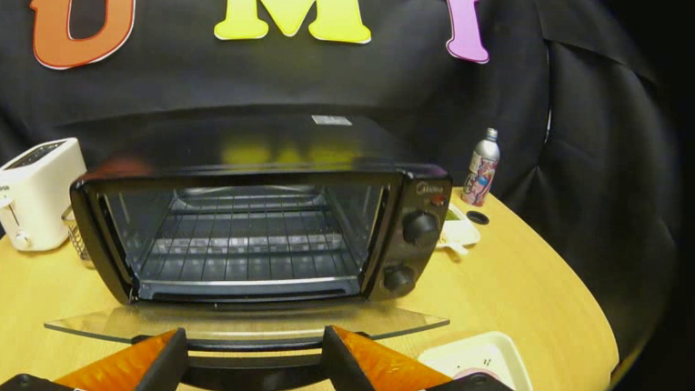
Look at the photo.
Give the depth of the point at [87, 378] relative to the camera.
5.2 cm or so.
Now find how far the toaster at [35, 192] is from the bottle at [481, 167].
They're about 76.1 cm apart.
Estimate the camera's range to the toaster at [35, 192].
The toaster at [35, 192] sits about 22.0 cm away.
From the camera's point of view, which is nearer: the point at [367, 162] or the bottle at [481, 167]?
The point at [367, 162] is closer.
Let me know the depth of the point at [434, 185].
The camera is 23.2 cm from the point at [434, 185].
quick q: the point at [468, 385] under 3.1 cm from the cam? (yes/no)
No.
